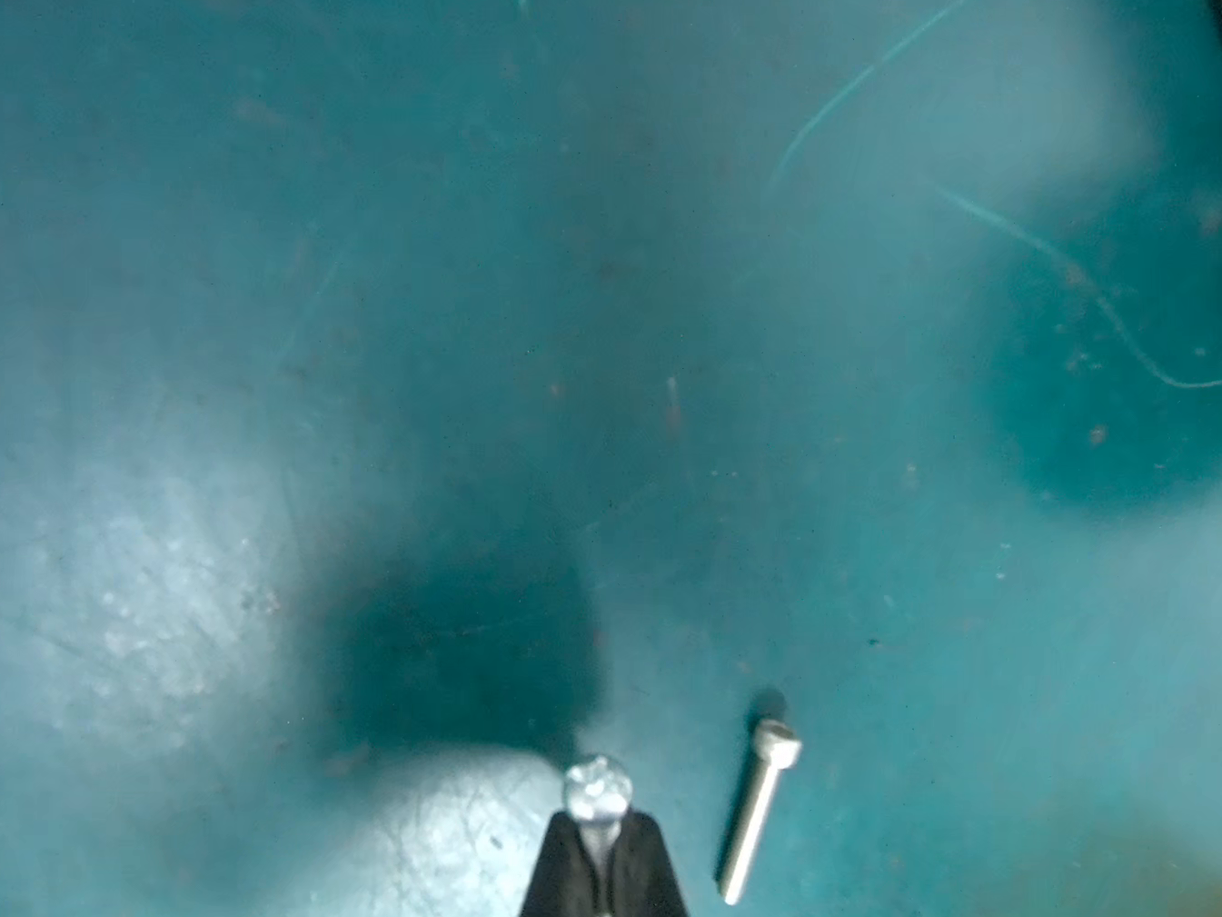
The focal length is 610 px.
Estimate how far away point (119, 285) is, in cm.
7.6
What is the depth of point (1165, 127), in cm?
12.3
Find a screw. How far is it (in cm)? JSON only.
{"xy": [775, 740], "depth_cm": 11.5}
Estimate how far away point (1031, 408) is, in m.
0.125
